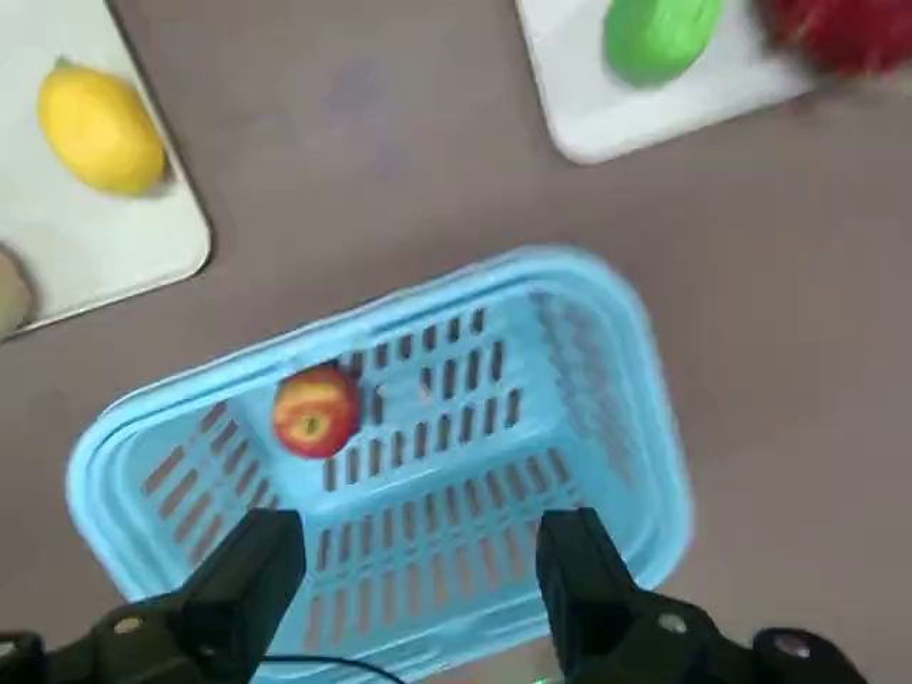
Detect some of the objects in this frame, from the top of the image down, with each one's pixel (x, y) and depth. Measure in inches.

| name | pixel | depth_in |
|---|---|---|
| green fruit | [646, 42] | 14.0 |
| white tray | [592, 116] | 16.6 |
| yellow lemon | [97, 124] | 13.5 |
| white tray | [81, 248] | 16.4 |
| blue plastic basket | [498, 394] | 19.1 |
| red apple | [315, 412] | 16.3 |

